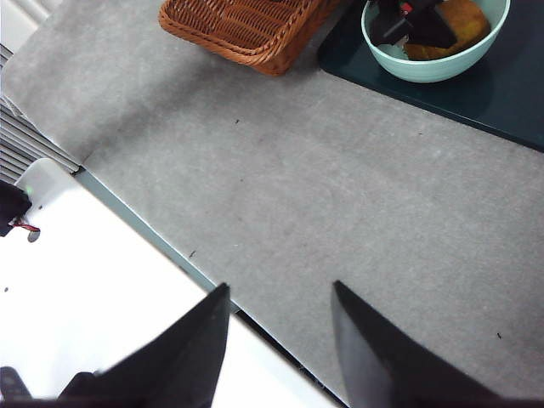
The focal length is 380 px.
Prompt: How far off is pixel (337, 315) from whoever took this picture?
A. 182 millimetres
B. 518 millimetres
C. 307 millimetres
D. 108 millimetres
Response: D.

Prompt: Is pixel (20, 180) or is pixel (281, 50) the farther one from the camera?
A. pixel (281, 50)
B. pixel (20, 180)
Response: B.

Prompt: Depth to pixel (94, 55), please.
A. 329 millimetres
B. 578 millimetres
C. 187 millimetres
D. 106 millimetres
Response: B.

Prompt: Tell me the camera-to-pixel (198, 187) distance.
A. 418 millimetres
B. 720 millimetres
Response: A.

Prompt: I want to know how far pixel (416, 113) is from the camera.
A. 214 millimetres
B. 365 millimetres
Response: B.

